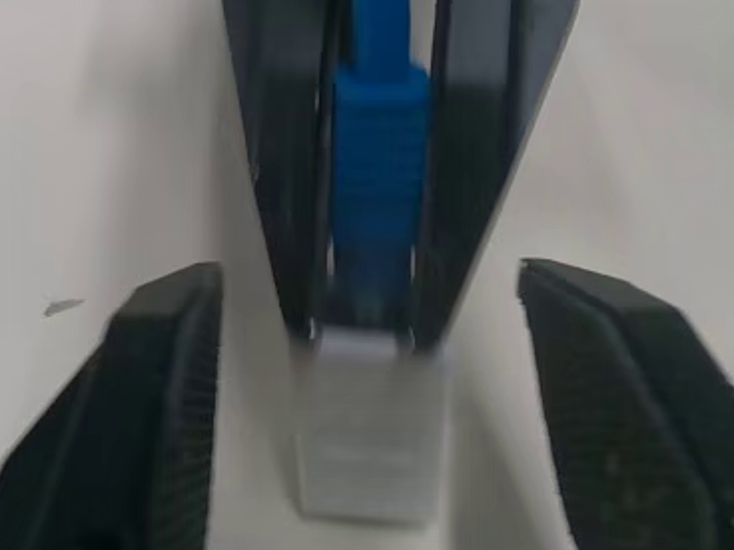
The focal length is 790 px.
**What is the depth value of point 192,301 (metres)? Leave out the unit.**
0.096

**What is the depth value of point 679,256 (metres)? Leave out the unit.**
0.143

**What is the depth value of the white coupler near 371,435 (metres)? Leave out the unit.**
0.104

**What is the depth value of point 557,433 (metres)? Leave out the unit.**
0.102

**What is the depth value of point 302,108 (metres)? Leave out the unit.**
0.087

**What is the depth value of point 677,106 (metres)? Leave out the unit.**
0.163

